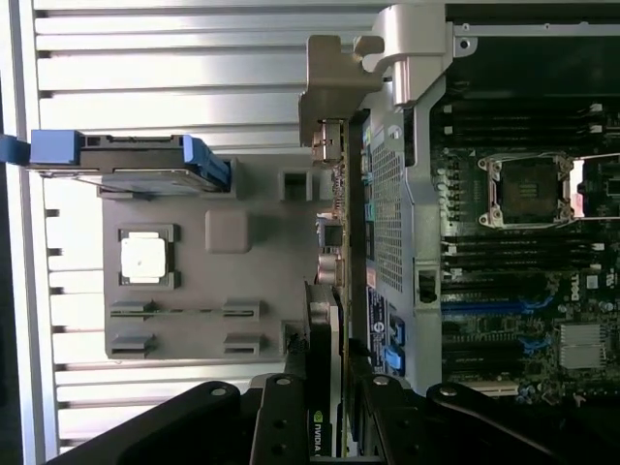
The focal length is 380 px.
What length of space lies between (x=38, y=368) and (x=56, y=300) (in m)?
0.07

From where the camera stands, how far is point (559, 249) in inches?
15.19

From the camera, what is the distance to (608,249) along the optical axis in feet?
1.28

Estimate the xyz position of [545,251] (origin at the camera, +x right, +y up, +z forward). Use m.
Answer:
(0.241, -0.015, 0.386)

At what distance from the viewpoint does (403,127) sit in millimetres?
244

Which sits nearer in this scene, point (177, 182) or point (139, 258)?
point (177, 182)

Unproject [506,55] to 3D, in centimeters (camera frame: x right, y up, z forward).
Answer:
(13.9, 12.8, 26.6)

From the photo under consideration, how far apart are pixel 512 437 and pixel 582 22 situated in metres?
0.26

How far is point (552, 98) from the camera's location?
14.90 inches

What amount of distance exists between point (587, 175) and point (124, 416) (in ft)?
1.78

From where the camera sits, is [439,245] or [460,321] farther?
[460,321]

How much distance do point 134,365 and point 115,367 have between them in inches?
0.77

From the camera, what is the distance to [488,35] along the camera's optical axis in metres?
0.23

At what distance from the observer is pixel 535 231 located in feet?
1.26

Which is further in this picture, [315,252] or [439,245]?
[315,252]

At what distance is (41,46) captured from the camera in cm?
38.7

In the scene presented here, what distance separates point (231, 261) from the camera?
0.39 meters
